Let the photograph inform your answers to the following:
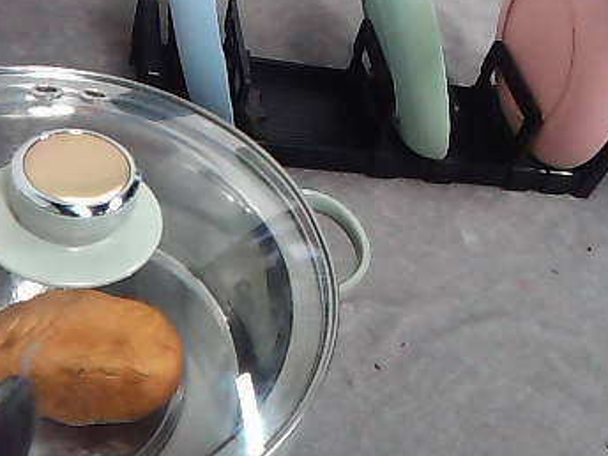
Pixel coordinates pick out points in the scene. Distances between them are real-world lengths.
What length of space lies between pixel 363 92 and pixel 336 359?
25.0cm

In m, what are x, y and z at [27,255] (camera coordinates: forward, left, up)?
(0.305, 0.103, -0.010)

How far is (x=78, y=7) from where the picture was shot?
694 mm

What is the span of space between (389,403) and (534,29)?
327 millimetres

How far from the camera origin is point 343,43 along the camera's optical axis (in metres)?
0.780

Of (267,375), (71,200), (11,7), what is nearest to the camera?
(71,200)

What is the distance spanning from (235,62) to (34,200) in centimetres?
32.1

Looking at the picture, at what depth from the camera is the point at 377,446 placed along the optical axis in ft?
1.603

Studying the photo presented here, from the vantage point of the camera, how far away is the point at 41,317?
0.373 meters

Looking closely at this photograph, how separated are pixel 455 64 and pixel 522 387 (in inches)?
14.97

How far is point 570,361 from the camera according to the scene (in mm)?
580

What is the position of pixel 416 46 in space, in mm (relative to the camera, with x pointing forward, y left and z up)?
(544, -77, 125)

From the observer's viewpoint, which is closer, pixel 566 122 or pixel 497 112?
pixel 566 122

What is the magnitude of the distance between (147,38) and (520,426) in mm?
385

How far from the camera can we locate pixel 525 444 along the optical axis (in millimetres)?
518

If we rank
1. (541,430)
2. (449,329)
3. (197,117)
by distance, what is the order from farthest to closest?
(449,329) > (541,430) > (197,117)

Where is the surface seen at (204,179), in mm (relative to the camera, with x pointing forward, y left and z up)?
(432, 53, 26)

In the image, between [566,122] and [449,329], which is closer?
[449,329]

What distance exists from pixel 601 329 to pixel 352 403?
22.7cm

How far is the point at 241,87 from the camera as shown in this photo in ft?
1.944

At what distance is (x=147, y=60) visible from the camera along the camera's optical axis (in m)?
0.589

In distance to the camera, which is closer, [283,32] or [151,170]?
[151,170]

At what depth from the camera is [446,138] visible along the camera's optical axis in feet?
2.064
